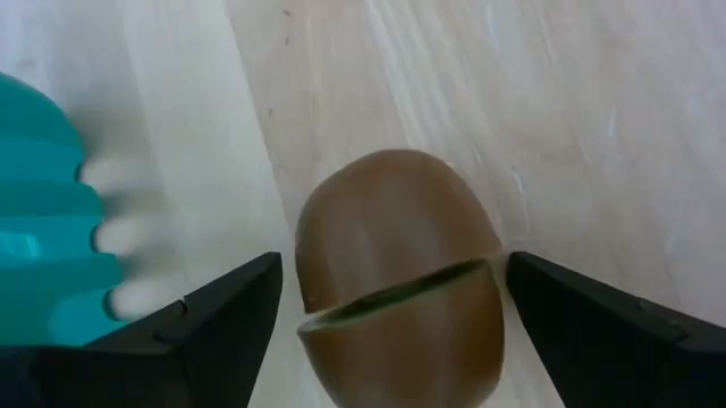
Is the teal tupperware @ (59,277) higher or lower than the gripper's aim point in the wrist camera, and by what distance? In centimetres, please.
Down 0.7 cm.
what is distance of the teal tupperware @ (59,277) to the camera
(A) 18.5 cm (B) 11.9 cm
B
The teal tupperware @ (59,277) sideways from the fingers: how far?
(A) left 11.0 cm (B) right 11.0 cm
A
